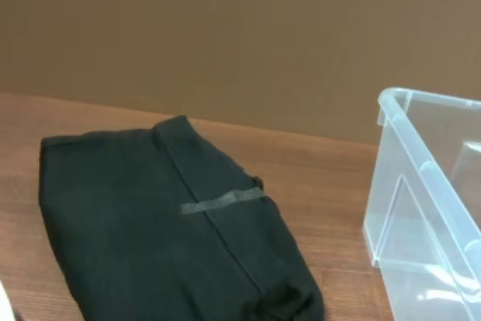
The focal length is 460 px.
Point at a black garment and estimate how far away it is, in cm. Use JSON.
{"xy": [192, 285], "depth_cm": 29.4}
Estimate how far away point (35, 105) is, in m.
0.57
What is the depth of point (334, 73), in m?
0.58
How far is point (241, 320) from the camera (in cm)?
28.1
